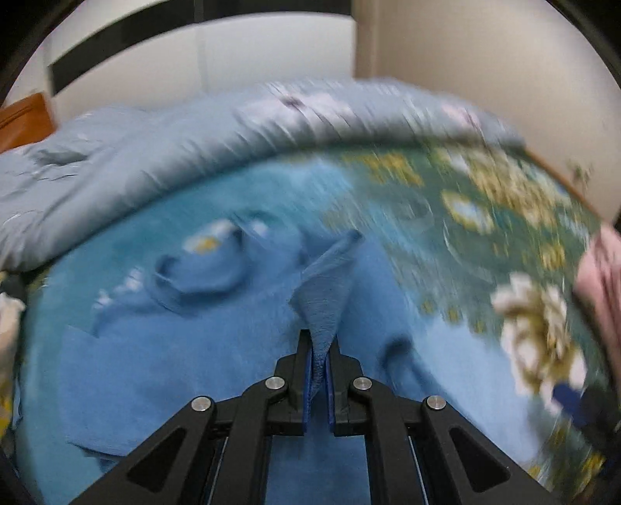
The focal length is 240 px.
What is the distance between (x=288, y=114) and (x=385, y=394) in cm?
41.3

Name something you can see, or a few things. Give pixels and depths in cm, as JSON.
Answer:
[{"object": "blue sweater", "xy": [163, 357], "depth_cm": 16.4}]

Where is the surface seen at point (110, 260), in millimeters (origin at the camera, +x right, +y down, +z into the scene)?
(-284, -18, 240)

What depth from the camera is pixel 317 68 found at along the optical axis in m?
1.19

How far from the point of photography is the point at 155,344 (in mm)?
172

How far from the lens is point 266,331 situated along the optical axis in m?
0.18

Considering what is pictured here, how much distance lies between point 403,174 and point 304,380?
348 millimetres

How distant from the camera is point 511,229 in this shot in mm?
250

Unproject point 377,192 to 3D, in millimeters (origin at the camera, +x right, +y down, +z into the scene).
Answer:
(83, -105, 294)

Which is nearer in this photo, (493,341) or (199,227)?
(493,341)

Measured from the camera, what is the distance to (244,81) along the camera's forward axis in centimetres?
109.8

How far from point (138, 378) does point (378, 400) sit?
199 millimetres

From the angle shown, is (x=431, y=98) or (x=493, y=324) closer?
(x=493, y=324)

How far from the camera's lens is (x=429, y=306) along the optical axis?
0.615 feet

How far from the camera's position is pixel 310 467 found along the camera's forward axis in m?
0.11

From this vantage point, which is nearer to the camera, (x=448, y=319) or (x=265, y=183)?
(x=448, y=319)

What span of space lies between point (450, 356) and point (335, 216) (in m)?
0.19

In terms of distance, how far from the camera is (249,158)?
349 mm
